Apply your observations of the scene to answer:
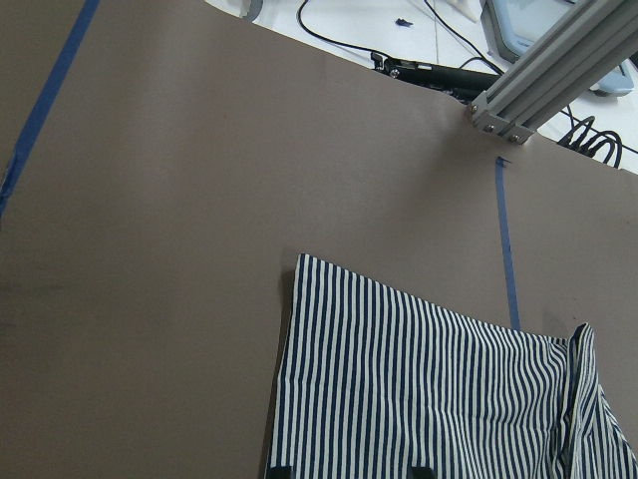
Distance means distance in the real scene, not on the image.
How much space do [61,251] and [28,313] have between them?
41 millimetres

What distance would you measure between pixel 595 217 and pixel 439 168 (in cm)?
20.4

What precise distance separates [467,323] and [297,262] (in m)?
0.150

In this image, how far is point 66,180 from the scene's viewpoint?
303 millimetres

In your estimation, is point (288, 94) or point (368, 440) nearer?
point (368, 440)

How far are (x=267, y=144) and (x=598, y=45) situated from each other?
287 millimetres

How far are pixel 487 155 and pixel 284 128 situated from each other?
0.221 meters

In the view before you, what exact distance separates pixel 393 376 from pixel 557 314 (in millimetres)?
193

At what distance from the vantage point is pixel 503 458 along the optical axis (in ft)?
1.124

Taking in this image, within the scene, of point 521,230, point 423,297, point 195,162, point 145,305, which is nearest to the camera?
point 145,305

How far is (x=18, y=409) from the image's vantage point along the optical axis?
24.4 centimetres

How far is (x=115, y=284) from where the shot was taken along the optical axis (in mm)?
288

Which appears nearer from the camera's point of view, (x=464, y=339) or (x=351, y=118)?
(x=464, y=339)

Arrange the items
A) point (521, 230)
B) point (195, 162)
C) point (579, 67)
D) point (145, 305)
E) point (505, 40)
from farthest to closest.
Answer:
point (505, 40) > point (521, 230) > point (579, 67) > point (195, 162) > point (145, 305)

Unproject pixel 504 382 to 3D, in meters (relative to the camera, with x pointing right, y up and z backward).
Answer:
(0.146, -0.111, -0.366)

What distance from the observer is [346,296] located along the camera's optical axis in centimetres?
34.1

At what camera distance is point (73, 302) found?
0.275 meters

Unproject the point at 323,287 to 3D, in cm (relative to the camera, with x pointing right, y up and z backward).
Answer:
(0.3, -3.3, -33.7)

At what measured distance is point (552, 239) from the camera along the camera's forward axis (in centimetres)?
46.4

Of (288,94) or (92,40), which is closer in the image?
(92,40)

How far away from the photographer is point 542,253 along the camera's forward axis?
0.450 m

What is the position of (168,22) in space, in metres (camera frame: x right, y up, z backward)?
(-0.126, 0.184, -0.388)

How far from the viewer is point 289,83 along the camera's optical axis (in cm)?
41.2
